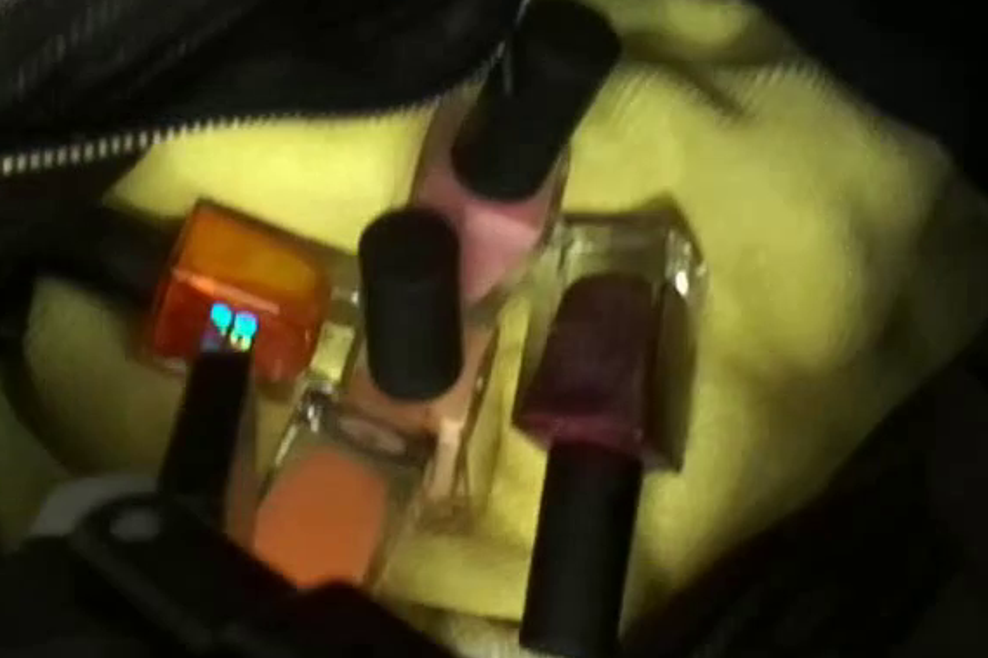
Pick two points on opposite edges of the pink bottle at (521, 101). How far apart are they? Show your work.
Actual size ≈ 4.7 cm
Edges: (462, 247), (562, 1)
Size in the image = √((562 - 462)² + (247 - 1)²) = 266 px
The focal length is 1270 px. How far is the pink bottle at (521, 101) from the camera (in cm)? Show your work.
Depth = focal length · actual size / size in the image = 1270 · 4.7 / 266 = 22.4 cm
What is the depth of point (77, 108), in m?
0.21
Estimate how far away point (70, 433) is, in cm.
29.2
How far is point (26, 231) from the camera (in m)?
0.23
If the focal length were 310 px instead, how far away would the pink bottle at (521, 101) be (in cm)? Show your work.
Depth = focal length · actual size / size in the image = 310 · 4.7 / 266 = 5.5 cm
